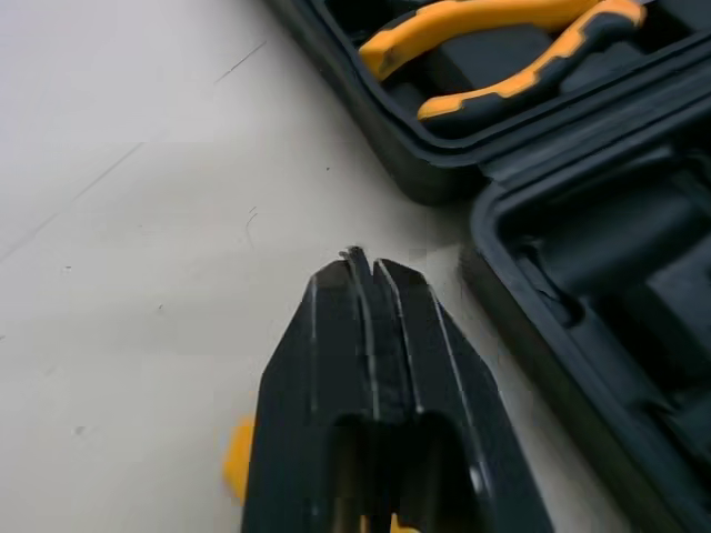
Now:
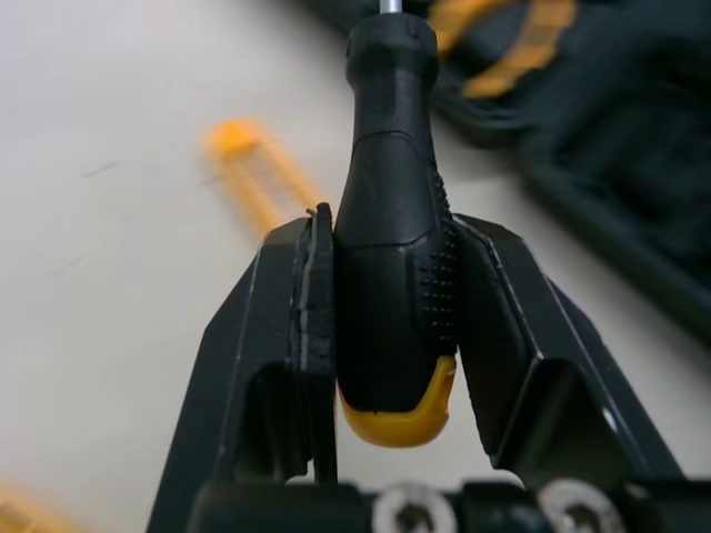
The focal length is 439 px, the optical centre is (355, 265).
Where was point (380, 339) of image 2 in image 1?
moved
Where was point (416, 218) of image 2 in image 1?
moved
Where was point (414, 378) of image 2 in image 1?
moved
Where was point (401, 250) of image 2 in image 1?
moved
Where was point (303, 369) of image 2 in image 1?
on the gripper
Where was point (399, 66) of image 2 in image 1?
moved
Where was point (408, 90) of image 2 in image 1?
moved
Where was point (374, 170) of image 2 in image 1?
moved
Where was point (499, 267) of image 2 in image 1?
on the gripper
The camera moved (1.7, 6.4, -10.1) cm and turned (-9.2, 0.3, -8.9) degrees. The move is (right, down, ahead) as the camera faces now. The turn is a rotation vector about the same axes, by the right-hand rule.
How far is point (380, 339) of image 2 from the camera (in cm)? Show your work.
In image 1: it moved, so can't triangulate
Depth by eye ≈ 7.8 cm
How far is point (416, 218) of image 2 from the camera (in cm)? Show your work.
In image 1: it moved, so can't triangulate
Depth by eye ≈ 8.4 cm
